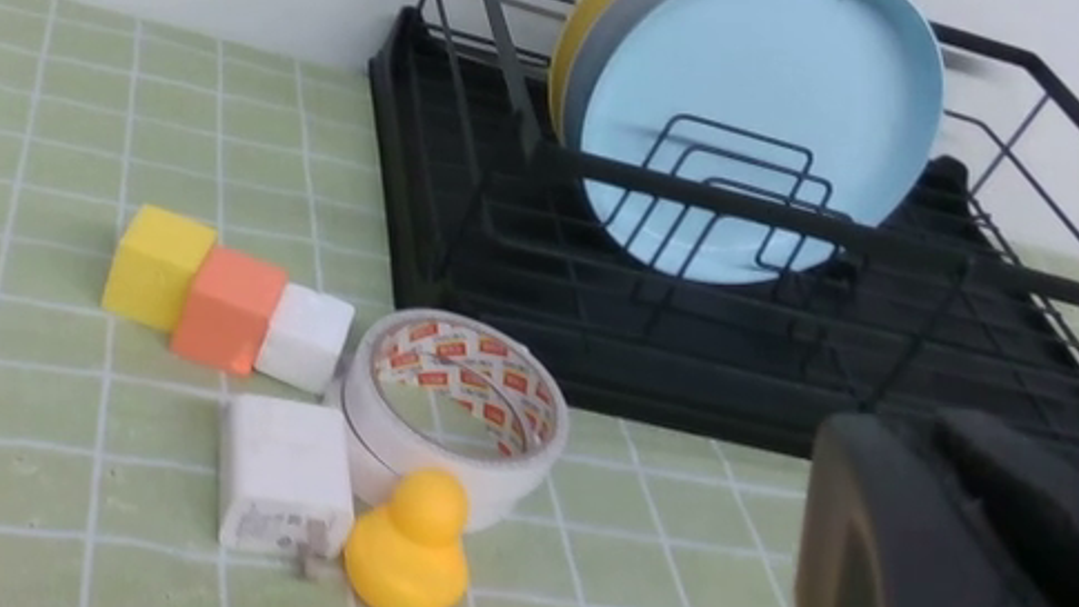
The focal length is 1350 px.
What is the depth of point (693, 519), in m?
0.596
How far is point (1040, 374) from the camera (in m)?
0.781
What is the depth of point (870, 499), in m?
0.095
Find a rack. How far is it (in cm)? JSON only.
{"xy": [472, 221], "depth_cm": 60.6}
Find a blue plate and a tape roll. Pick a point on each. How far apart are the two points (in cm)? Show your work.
Blue plate: at (779, 78), depth ≈ 70.1 cm
Tape roll: at (457, 356), depth ≈ 59.7 cm
Offset in the image plane ≈ 21.6 cm
Depth offset = 70.1 − 59.7 = 10.4 cm
Distance = √(offset in the image plane² + depth offset²) = √(21.6² + 10.4²) = 24.0 cm
